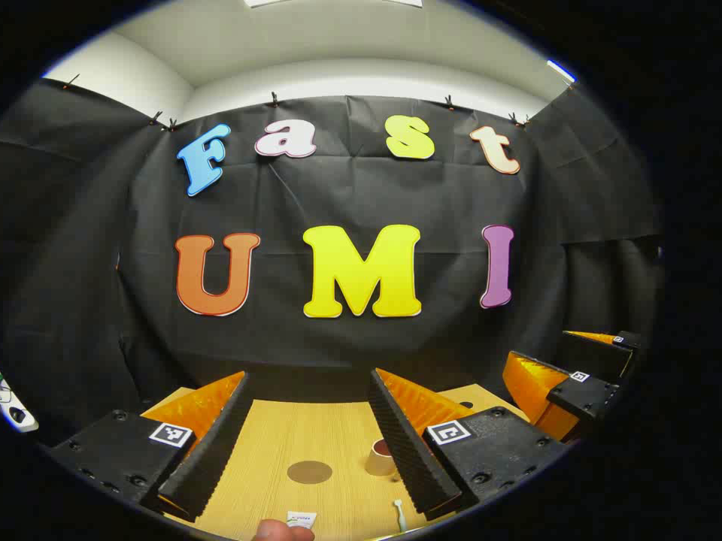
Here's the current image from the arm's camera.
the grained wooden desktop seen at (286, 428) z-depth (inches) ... 17.5
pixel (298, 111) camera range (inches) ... 29.5
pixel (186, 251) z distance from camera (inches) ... 23.9
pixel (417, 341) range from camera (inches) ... 25.9
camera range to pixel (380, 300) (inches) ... 26.3
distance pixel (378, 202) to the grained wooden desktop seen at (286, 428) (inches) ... 30.0
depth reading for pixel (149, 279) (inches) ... 21.2
